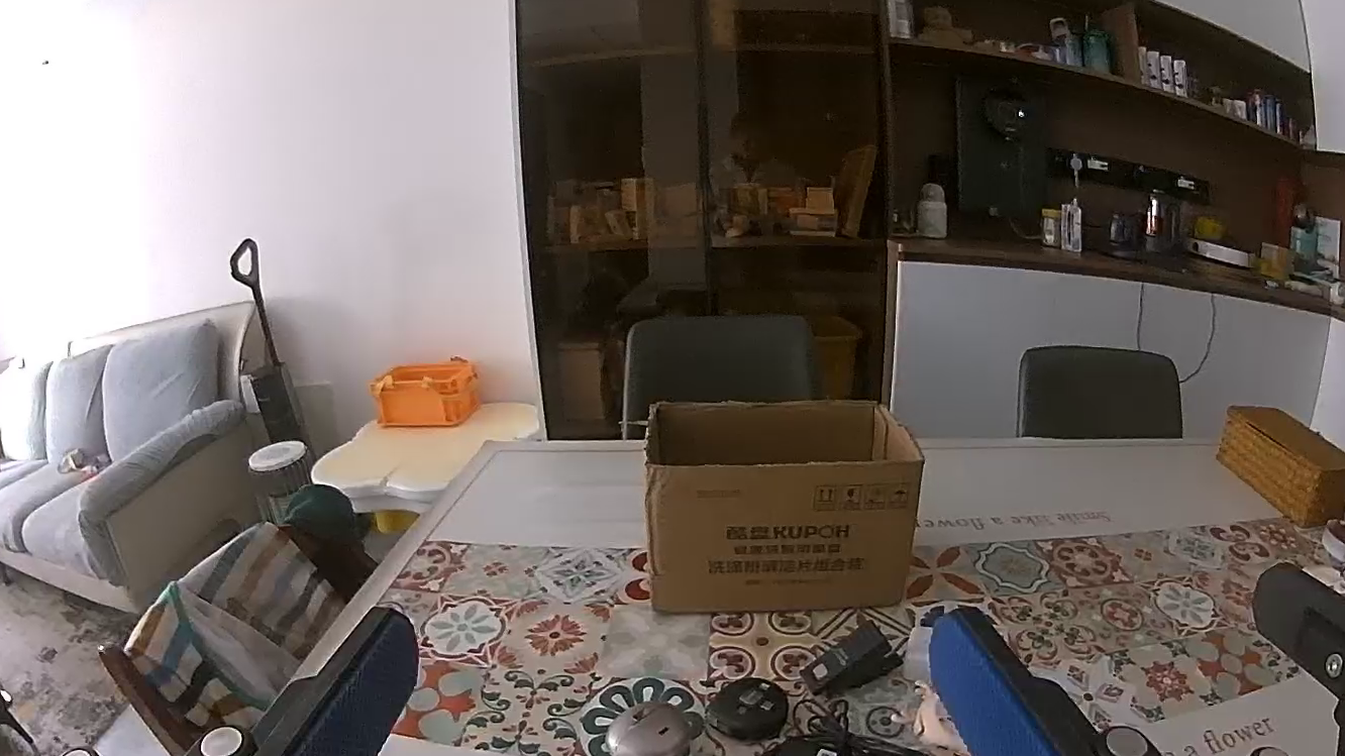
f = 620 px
Question: Up or down in the image: which way must the black adapter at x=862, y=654 move to reach the cardboard box at x=790, y=504?
Answer: up

Question: Do you think the cardboard box at x=790, y=504 is too wide for the gripper fingers if they open to 0.47 m? Answer yes or no.
Answer: no

